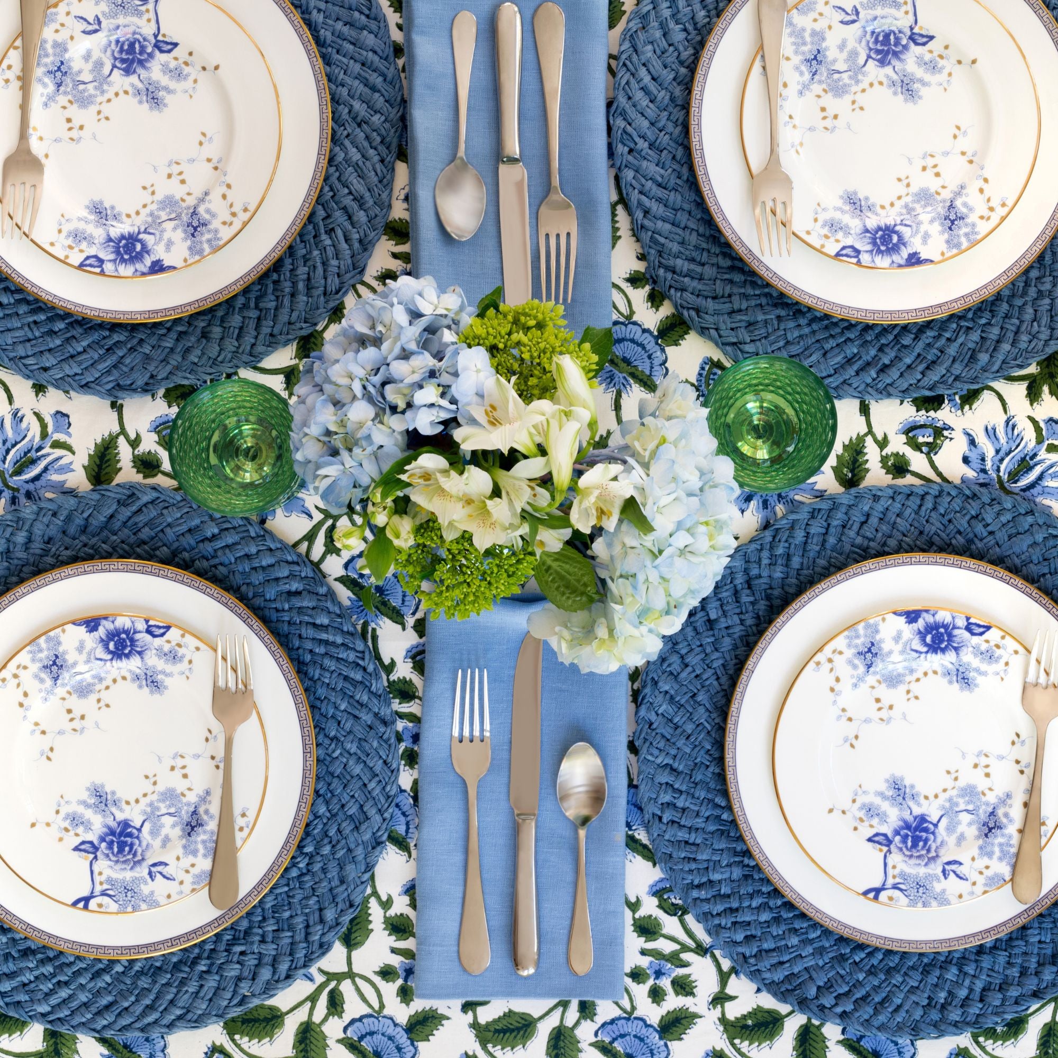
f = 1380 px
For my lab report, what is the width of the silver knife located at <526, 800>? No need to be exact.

Roughly 19 mm

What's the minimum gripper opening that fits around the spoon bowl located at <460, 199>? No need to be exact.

Roughly 34 mm

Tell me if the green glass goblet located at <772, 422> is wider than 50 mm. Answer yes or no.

Yes

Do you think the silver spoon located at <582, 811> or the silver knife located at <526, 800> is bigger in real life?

The silver knife

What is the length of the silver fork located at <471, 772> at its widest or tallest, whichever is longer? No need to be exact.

Roughly 206 mm

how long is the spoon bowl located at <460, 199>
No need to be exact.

Roughly 58 mm

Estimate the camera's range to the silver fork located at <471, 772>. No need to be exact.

Roughly 938 mm

